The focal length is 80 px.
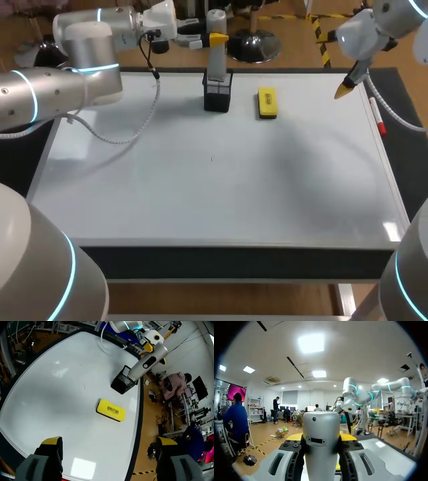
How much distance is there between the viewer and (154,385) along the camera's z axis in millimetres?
2162

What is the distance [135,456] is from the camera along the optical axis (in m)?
0.281

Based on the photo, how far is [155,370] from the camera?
7.775 feet

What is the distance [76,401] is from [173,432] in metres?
1.993

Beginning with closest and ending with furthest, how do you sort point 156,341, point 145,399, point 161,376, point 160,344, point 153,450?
point 160,344, point 156,341, point 153,450, point 145,399, point 161,376

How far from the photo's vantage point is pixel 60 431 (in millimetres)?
220

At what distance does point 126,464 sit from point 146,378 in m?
2.306

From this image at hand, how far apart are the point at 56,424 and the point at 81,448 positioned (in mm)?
112

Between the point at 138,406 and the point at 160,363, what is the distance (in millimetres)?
2619

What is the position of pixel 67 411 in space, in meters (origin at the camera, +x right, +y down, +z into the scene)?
(-0.132, 0.036, 0.255)

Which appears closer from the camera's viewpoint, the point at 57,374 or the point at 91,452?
the point at 91,452

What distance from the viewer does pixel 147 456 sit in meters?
1.156

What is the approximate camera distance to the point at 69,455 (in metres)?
0.198

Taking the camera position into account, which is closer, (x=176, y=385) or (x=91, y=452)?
(x=91, y=452)

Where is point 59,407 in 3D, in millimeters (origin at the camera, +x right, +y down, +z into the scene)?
(-159, 21, 250)

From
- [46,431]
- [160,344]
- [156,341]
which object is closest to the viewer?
[160,344]

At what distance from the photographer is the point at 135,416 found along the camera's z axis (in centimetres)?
36.5

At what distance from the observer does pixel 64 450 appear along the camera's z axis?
0.199m

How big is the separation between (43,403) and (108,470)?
0.328m

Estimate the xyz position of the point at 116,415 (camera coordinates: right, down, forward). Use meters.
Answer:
(0.034, 0.052, 0.298)

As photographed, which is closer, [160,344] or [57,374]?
[160,344]

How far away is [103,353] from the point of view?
464 mm

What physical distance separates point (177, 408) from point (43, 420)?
3.179m
